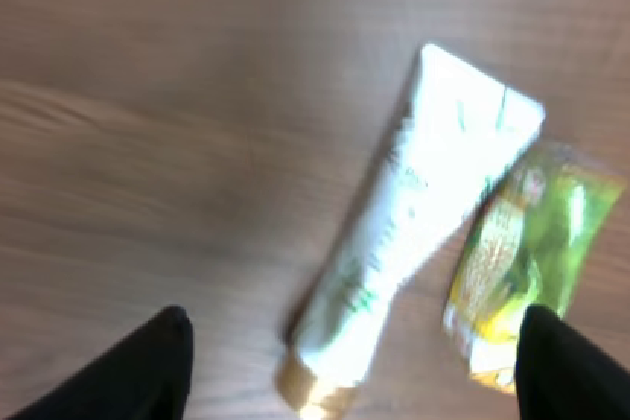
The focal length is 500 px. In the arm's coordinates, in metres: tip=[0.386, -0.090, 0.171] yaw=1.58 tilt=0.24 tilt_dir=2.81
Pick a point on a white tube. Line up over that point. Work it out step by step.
White tube: pixel (472, 120)
Where the gripper would land: (316, 146)
Error right in the picture ≈ 0.078 m
Error up in the picture ≈ 0.017 m
Picture right, in the arm's axes = (cos(yaw), sin(yaw)) = (cos(1.58), sin(1.58)) = (-0.009, 1.000)
Picture up, in the arm's axes = (-sin(yaw), cos(yaw)) = (-1.000, -0.009)
Move = error right × picture right + error up × picture up = 0.078 × (-0.009, 1.000) + 0.017 × (-1.000, -0.009) = (-0.018, 0.078) m
Goal = tip + move = (0.386, -0.090) + (-0.018, 0.078) = (0.368, -0.012) m
Length of the move = √((-0.018)² + 0.078²) = 0.080 m
Lined up to begin with (within 0.02 m)? 0.080 ≥ 0.02, so no
